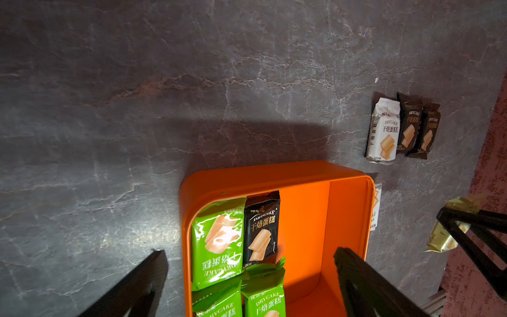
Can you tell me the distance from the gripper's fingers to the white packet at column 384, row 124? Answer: 25.2 cm
